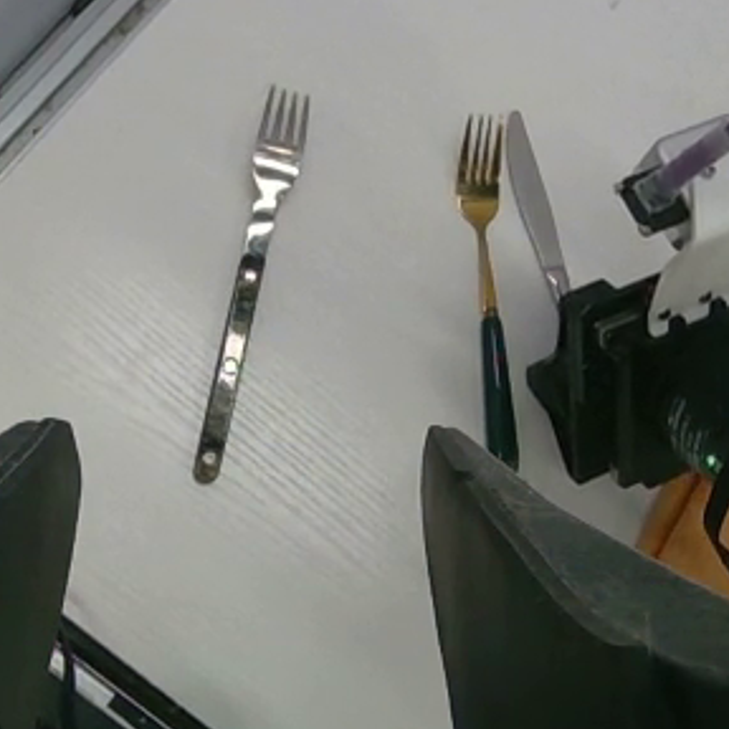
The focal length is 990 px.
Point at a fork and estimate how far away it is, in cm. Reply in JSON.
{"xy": [279, 145], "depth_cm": 52.1}
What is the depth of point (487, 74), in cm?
55.5
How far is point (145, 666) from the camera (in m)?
0.460
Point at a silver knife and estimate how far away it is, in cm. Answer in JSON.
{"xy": [532, 201], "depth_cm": 54.1}
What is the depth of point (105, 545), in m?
0.470
